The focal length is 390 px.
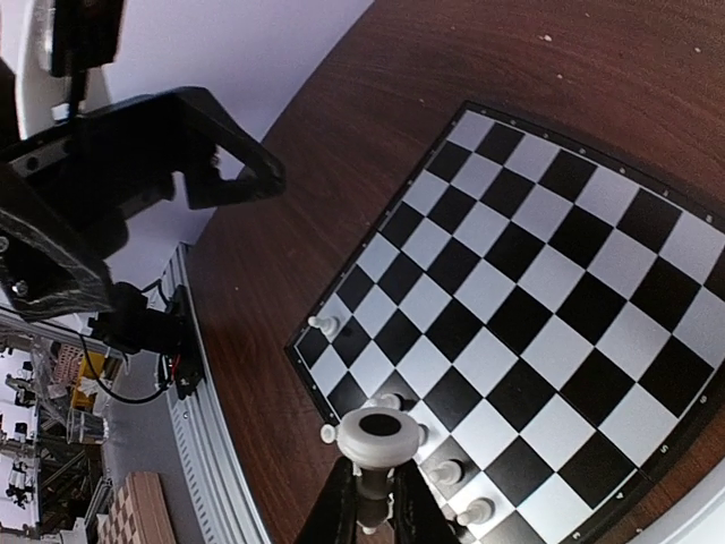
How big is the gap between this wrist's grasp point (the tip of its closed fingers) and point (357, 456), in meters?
0.019

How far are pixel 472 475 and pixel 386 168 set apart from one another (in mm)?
276

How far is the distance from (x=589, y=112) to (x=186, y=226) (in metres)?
0.652

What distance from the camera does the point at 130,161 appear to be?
0.158m

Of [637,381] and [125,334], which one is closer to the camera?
[637,381]

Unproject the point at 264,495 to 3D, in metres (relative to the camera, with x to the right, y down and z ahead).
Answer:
(-0.103, 0.225, 0.327)

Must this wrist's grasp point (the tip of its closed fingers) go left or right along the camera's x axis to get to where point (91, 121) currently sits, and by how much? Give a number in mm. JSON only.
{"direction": "left", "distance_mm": 122}

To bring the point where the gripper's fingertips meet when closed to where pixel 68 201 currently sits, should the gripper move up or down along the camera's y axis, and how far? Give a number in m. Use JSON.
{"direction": "up", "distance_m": 0.086}

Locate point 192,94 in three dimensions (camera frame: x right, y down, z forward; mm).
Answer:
(-89, -87, 166)

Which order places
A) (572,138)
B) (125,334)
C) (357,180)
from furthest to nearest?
(125,334) → (357,180) → (572,138)

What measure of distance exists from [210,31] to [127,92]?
6.10 inches

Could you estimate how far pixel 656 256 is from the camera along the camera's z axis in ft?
0.563

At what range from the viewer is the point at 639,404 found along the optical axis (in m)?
0.156

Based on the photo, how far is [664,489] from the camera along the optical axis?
139 millimetres

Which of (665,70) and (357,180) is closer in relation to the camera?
(665,70)

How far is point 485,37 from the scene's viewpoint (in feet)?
1.094

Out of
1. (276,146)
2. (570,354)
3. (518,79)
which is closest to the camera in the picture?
(570,354)

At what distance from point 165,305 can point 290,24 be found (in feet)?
1.667

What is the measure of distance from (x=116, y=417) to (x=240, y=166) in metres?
0.609

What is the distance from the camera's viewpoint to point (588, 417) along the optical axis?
17.1 centimetres

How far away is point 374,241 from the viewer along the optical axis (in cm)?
31.7

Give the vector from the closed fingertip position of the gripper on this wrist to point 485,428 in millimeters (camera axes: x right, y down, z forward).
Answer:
(67, 40, 115)

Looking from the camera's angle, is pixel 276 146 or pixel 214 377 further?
pixel 276 146

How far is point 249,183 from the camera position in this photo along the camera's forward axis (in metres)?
0.170

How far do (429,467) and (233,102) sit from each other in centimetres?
56.8

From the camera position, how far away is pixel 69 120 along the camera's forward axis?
13.2 centimetres

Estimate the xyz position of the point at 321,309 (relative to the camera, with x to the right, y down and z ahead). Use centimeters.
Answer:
(-4.1, 3.6, 33.4)
